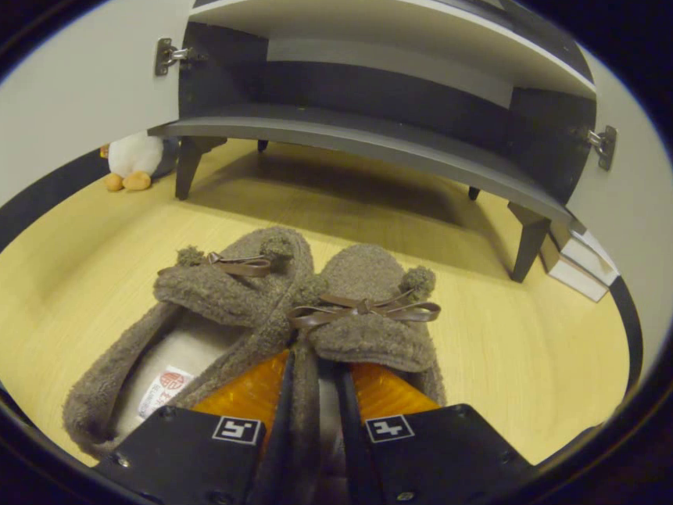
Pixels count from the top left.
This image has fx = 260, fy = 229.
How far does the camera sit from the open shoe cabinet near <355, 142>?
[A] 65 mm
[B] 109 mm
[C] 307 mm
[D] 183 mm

[D] 183 mm

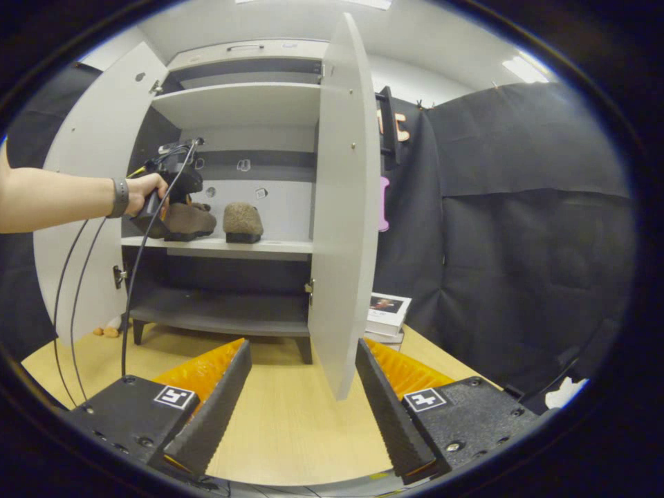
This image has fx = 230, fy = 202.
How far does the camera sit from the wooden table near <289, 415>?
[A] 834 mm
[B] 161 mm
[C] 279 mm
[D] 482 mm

[C] 279 mm

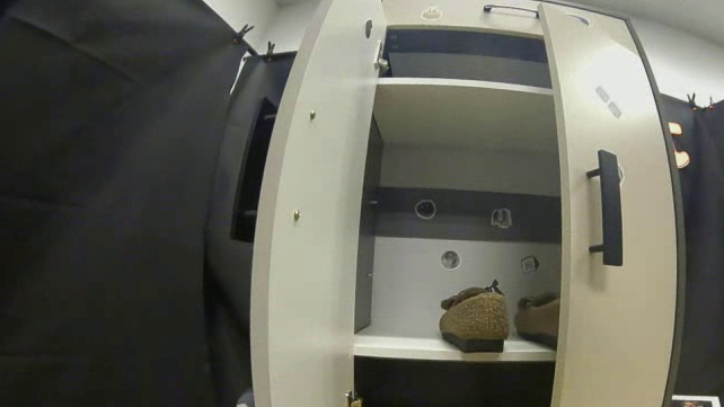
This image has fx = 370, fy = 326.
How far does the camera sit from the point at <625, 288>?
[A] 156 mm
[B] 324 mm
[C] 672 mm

[B] 324 mm

